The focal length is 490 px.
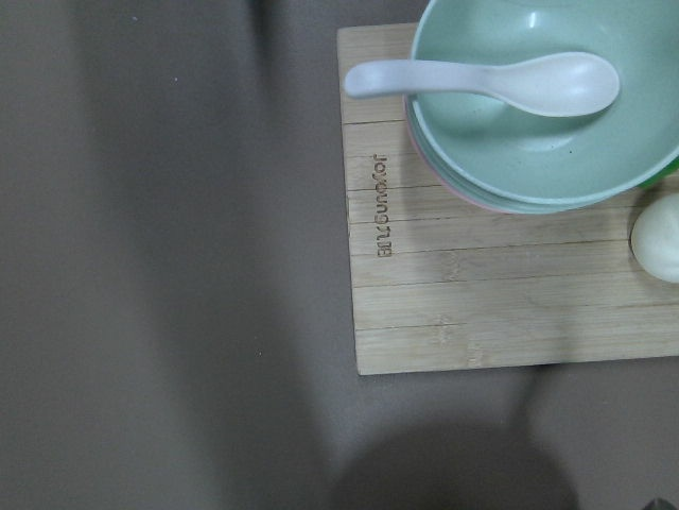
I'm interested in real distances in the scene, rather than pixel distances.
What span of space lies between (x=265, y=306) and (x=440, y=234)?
0.449 feet

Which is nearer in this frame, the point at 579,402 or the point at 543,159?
the point at 543,159

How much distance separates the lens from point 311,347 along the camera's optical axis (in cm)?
36.3

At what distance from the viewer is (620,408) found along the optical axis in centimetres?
36.5

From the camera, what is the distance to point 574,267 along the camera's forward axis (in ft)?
1.128

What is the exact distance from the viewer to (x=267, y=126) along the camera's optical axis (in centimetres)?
34.8

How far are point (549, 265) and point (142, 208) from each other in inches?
11.50

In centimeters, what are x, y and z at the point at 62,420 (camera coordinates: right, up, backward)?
(-21.1, -12.6, -37.1)

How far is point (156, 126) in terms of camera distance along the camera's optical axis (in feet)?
1.146

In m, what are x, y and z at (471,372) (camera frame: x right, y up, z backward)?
(0.097, -0.088, -0.364)

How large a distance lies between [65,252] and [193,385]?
0.135m

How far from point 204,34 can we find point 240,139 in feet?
0.250

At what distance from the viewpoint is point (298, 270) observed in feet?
1.174

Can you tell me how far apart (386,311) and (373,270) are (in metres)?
0.031

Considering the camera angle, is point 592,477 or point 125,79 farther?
point 592,477

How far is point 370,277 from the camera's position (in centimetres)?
34.6

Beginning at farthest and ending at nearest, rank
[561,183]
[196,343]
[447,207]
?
[196,343] → [447,207] → [561,183]

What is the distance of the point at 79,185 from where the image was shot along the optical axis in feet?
1.161

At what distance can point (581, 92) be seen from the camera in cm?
26.3

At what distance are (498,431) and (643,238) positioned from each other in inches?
6.74

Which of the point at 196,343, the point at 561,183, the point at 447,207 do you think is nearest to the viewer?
the point at 561,183

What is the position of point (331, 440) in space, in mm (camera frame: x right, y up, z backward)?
(-7, -141, -370)

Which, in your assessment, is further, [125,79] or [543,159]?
[125,79]
